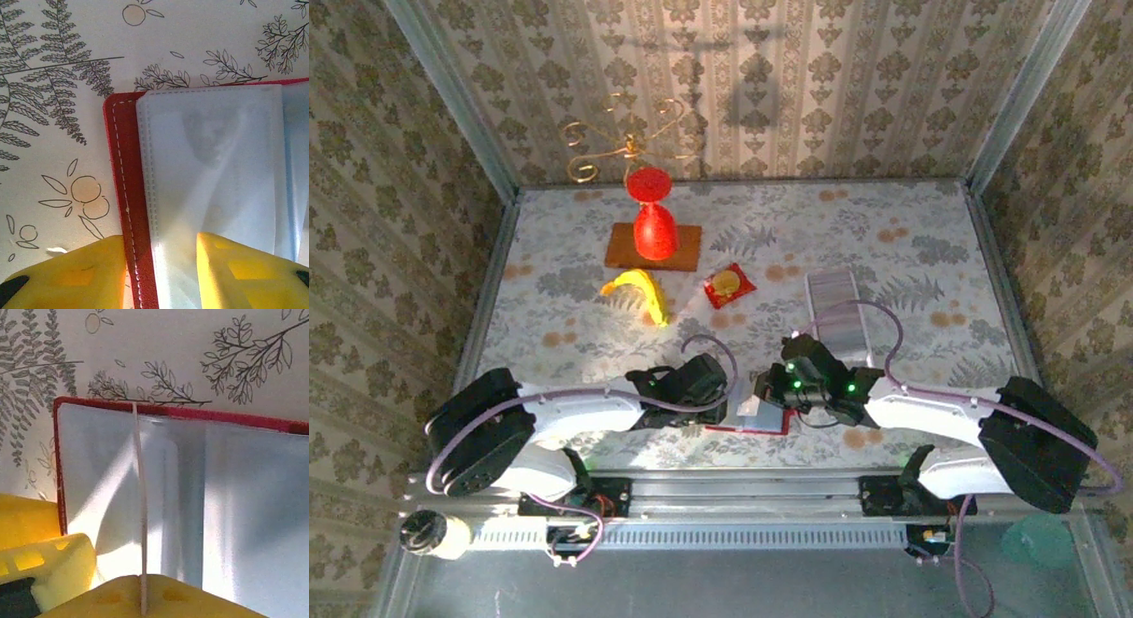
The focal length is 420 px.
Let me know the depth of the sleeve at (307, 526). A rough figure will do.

In camera coordinates, the sleeve at (307, 526) has a depth of 4 inches.

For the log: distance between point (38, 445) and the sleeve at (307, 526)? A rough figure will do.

Point (38, 445) and the sleeve at (307, 526) are 5 inches apart.

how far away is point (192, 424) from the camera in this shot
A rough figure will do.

The scene depth at point (192, 424) is 5 inches.

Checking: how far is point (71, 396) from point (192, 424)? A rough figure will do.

A string stretched from point (71, 396) to point (192, 424) would measure 3 inches.

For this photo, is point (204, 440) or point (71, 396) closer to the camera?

Comparing how far point (204, 440) and point (71, 396) are from the camera, the nearer is point (204, 440).

